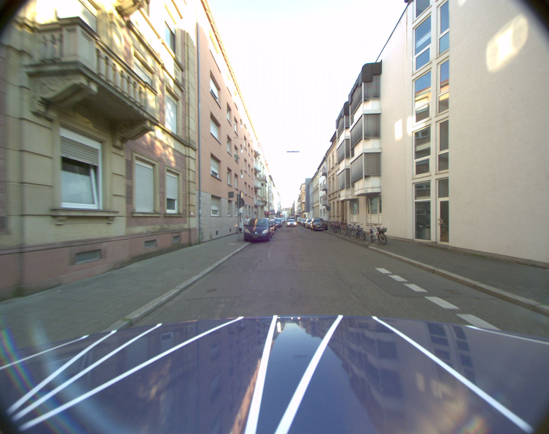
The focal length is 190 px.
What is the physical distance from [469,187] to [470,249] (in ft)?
7.65

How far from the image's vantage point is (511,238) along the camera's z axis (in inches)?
232

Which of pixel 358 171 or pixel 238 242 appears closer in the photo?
pixel 238 242

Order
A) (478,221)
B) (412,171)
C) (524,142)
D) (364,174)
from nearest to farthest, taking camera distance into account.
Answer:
(524,142)
(478,221)
(412,171)
(364,174)

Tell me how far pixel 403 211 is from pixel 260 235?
8771 mm

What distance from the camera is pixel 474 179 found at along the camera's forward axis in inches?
277

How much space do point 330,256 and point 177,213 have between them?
728 centimetres

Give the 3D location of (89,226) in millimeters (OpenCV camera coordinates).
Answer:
(-4650, 186, 4812)

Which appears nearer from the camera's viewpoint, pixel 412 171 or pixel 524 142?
pixel 524 142

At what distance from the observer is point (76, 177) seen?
18.4 ft

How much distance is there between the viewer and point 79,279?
14.7ft

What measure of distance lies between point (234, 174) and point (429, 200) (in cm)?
1468

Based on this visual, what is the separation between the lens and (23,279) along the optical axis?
11.7ft

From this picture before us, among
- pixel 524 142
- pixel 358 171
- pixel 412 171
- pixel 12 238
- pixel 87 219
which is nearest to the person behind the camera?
pixel 12 238

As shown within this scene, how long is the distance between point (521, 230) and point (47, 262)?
1196 cm

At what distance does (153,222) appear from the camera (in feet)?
24.3

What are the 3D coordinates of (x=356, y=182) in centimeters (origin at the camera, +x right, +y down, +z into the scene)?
(671, -306, 1600)

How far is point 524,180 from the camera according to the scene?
5555 mm

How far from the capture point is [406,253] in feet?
27.8

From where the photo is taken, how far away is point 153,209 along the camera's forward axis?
24.3 ft

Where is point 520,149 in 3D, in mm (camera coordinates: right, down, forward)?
(7191, -2030, 5660)

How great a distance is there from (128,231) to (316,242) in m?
10.1

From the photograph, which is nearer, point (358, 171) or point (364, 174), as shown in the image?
point (364, 174)
